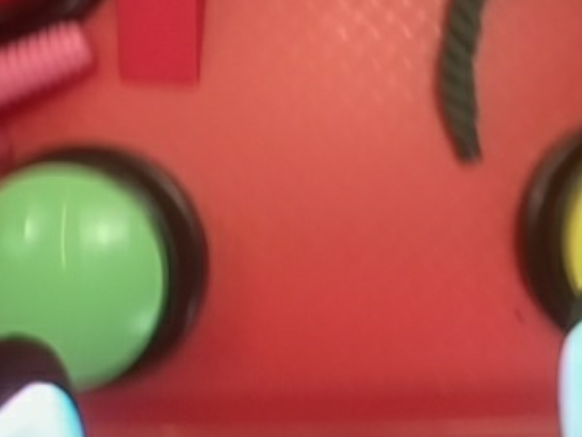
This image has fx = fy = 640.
The spot at pixel x=454, y=267 from the spot at pixel x=421, y=82, distance? (Unit: m) Answer: 0.067
Depth to the spot at pixel x=94, y=232, please. (Unit: m) Answer: 0.206
The spot at pixel x=454, y=267: less than 0.13m from camera? Answer yes or no. Answer: No
How far off is the spot at pixel x=8, y=70 from whoever took this picture? (Unit: m) Answer: 0.219
Give the depth of the spot at pixel x=421, y=82 relative to the camera. (Unit: m) Answer: 0.226
The spot at pixel x=449, y=16 is less than 0.5m from camera, true? Answer yes or no. Answer: Yes
